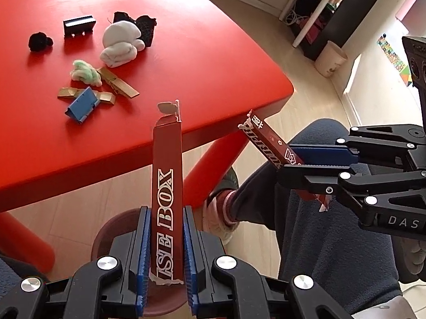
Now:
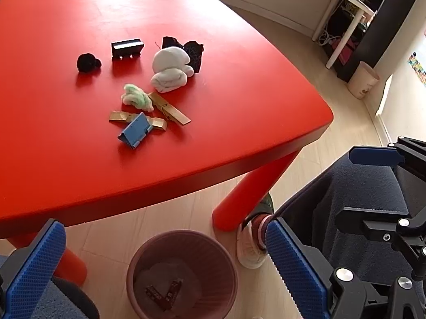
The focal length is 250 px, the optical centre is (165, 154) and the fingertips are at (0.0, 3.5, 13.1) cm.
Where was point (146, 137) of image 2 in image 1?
[94, 112]
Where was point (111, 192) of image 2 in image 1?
[57, 168]
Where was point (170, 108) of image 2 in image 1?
[118, 82]
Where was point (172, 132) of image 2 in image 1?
[120, 105]
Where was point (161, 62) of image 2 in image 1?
[110, 37]
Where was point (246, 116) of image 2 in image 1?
[199, 89]
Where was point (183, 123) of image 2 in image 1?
[131, 96]
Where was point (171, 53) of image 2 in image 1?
[121, 27]
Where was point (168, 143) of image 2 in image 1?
[116, 117]
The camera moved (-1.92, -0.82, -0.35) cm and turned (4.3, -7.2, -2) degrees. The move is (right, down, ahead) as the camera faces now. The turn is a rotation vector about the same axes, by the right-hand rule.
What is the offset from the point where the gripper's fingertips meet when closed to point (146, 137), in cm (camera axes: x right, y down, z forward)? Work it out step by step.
Same point in image 1: (94, 112)
Lens distortion: too large to triangulate
Depth ~ 24.5 cm
Right of the camera = (x - centre x) * depth / focal length = (146 - 165) * 24.5 / 250 = -1.9 cm
Down from the camera = (y - centre y) * depth / focal length = (137 - 154) * 24.5 / 250 = -1.7 cm
From the fingertips = (right, down, depth) - fingertips = (-1.9, -1.7, 24.5) - (0.0, 3.5, 13.1) = (-1.9, -5.2, 11.4) cm
Between the fingers? no
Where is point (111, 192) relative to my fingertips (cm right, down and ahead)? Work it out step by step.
Same point in image 1: (57, 168)
Lens distortion: too large to triangulate
Depth ~ 20.7 cm
Right of the camera = (x - centre x) * depth / focal length = (111 - 165) * 20.7 / 250 = -4.5 cm
Down from the camera = (y - centre y) * depth / focal length = (192 - 154) * 20.7 / 250 = 3.1 cm
From the fingertips = (right, down, depth) - fingertips = (-4.5, 3.1, 20.7) - (0.0, 3.5, 13.1) = (-4.5, -0.4, 7.6) cm
Between the fingers? no
